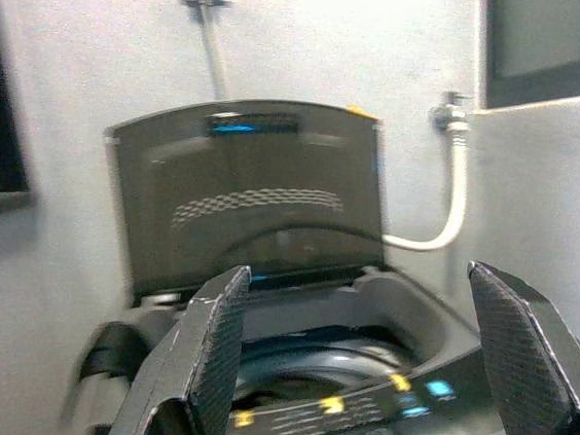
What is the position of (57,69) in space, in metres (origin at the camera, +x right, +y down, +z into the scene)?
(-0.379, -0.241, 0.700)

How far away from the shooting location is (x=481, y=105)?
920 mm

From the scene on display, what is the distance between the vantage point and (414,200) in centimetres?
89.4

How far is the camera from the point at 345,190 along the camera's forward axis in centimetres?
67.6

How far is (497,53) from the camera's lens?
90.2 cm

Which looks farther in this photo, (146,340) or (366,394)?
(146,340)

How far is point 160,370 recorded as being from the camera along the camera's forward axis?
0.244ft

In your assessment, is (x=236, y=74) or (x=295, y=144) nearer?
(x=295, y=144)

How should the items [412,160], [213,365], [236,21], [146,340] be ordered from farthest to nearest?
[412,160], [236,21], [146,340], [213,365]

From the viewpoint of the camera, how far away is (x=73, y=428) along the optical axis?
36.4 cm

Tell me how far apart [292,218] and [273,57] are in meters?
0.323

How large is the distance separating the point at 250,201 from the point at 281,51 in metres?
0.318

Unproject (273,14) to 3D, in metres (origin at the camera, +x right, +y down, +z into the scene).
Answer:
(-0.030, -0.369, 0.769)

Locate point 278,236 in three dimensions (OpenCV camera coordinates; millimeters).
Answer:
(-18, 29, 664)

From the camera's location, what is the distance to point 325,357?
68.7cm

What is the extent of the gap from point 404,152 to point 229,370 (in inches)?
33.12

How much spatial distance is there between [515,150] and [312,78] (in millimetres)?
467

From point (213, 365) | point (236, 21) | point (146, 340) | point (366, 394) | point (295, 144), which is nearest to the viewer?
point (213, 365)

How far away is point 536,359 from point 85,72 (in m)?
0.790

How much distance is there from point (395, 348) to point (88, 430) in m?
0.470

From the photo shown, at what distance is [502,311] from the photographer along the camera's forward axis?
8.9 cm

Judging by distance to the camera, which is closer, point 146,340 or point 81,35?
point 146,340

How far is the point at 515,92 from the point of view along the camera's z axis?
87.3 cm
